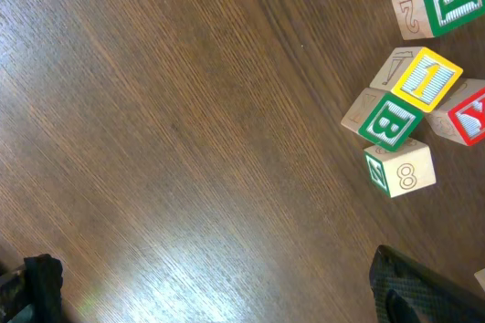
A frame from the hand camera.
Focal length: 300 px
[request] left or right of the jaws: the pale wooden block at pixel <402, 172>
[reply] right
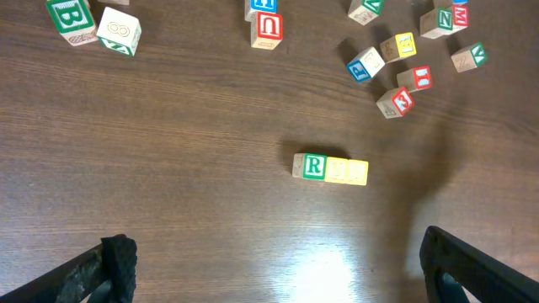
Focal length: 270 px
[request] left or right of the jaws: the blue-edged block at pixel <356, 68>
[reply] right
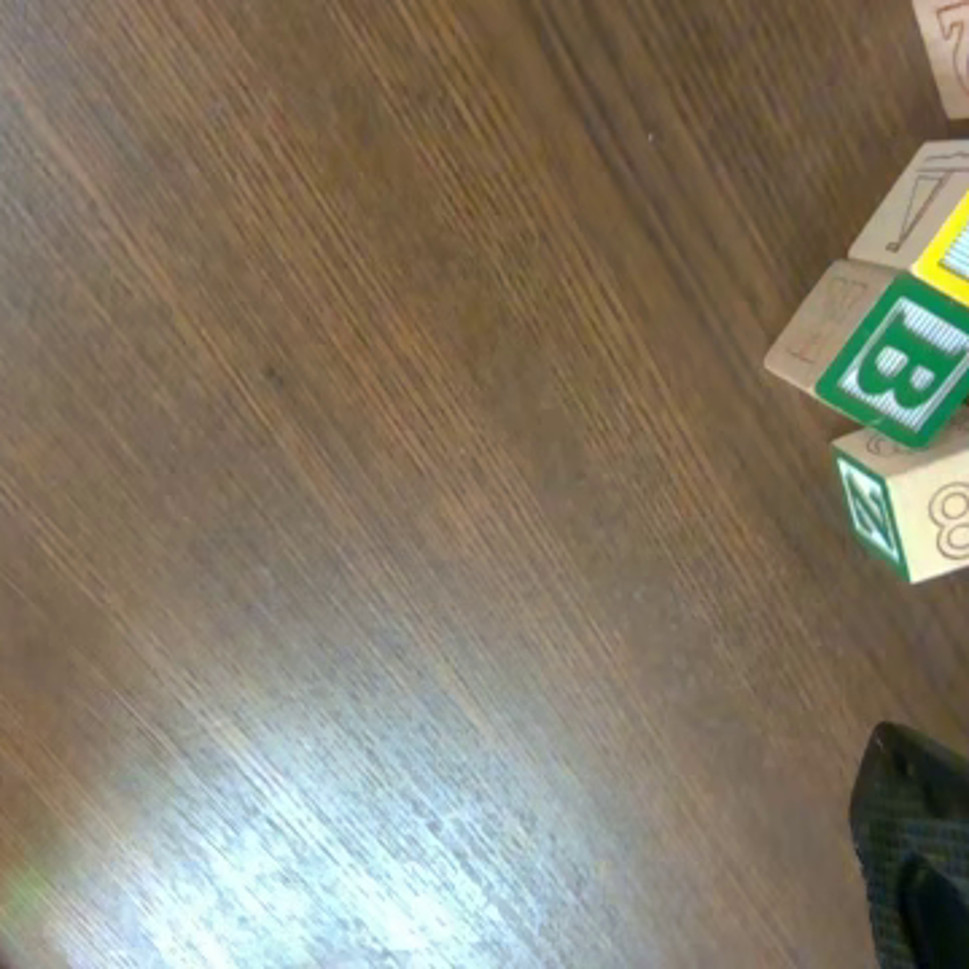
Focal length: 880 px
[request] left or right of the jaws: the green block at pixel <921, 351>
[reply] right
